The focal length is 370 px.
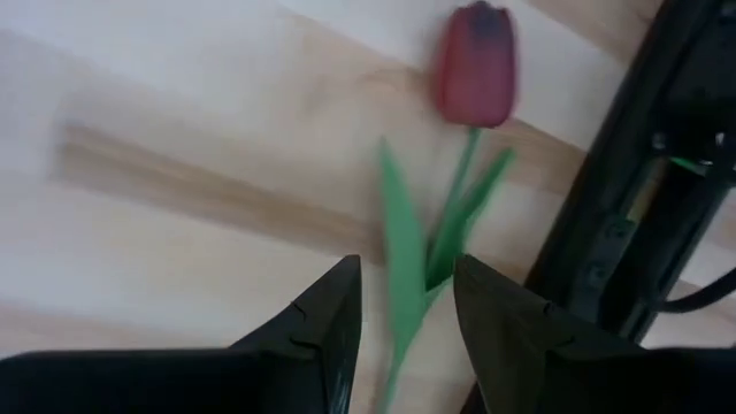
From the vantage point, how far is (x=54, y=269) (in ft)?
0.489

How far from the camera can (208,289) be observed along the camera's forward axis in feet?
0.543

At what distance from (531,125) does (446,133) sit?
43 mm

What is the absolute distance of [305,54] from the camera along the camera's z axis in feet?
0.477

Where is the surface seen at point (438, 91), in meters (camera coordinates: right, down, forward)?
(0.028, -0.050, 0.158)

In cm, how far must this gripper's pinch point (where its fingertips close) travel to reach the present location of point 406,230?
6.1

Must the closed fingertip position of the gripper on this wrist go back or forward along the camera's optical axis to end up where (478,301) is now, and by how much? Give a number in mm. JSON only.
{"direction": "back", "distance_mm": 24}

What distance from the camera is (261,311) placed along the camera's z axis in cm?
17.5

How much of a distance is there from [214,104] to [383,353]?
0.479 feet

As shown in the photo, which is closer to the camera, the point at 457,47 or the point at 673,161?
the point at 457,47

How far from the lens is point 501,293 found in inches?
3.06

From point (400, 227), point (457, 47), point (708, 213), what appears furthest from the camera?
point (708, 213)

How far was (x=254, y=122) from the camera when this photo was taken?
14.9 cm

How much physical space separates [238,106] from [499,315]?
4.84 inches

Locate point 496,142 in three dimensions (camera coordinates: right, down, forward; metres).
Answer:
(0.057, -0.031, 0.174)

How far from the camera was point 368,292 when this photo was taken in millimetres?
184

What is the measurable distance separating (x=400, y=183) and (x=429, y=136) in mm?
25

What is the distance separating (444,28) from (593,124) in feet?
0.299

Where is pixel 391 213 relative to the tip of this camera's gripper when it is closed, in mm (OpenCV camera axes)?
(-3, -16, 58)

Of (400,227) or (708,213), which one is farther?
(708,213)

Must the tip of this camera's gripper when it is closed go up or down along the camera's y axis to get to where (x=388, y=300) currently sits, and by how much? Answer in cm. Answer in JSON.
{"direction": "down", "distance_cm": 2.8}

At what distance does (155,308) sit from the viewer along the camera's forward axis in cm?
16.3

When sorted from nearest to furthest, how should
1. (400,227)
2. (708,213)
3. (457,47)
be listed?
(457,47) < (400,227) < (708,213)

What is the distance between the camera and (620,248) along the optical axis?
0.182 m

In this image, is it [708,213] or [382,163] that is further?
[708,213]

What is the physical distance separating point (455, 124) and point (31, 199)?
17.3 centimetres

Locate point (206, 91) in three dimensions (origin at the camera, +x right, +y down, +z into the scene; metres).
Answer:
(-0.065, -0.045, 0.142)
